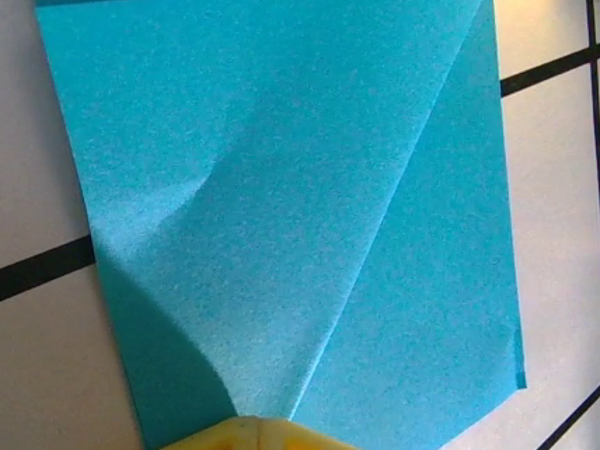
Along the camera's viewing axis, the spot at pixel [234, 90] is 0.086 metres out.
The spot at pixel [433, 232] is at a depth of 0.120 metres.
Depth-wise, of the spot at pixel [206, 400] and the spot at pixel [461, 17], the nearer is the spot at pixel [206, 400].
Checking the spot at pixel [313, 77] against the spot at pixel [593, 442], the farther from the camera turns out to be the spot at pixel [593, 442].
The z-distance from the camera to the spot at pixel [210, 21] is 0.083 metres.
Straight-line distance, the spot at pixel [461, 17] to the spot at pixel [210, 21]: 0.060 metres.
